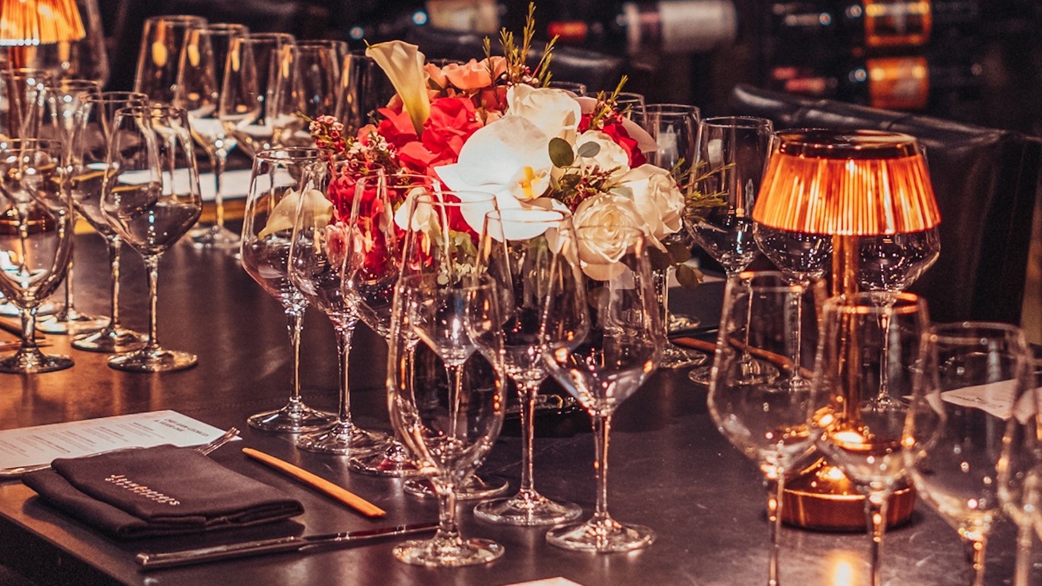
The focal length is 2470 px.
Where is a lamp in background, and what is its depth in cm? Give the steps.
Position in the image: (843, 217)
Opposite edges: (831, 527), (846, 133)
Size in pixels = √((846 - 831)² + (527 - 133)²) = 394 px
True size ≈ 26.8 cm
Depth = focal length × true size / size in pixels = 2470 × 26.8 / 394 = 168.0 cm
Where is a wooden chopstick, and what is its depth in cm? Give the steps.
Position in the image: (318, 483)
Opposite edges: (244, 447), (385, 514)
Size in pixels = √((385 - 244)² + (514 - 447)²) = 156 px
True size ≈ 11.1 cm
Depth = focal length × true size / size in pixels = 2470 × 11.1 / 156 = 175.8 cm
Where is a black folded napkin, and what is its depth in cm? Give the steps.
Position in the image: (157, 493)
Opposite edges: (22, 481), (301, 505)
Size in pixels = √((301 - 22)² + (505 - 481)²) = 280 px
True size ≈ 19.4 cm
Depth = focal length × true size / size in pixels = 2470 × 19.4 / 280 = 171.1 cm
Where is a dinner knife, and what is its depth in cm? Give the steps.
Position in the image: (273, 546)
Opposite edges: (138, 561), (436, 526)
Size in pixels = √((436 - 138)² + (561 - 526)²) = 300 px
True size ≈ 19.9 cm
Depth = focal length × true size / size in pixels = 2470 × 19.9 / 300 = 163.8 cm
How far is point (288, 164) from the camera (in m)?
1.906
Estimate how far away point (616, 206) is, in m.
1.805
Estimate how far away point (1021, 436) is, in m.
1.408
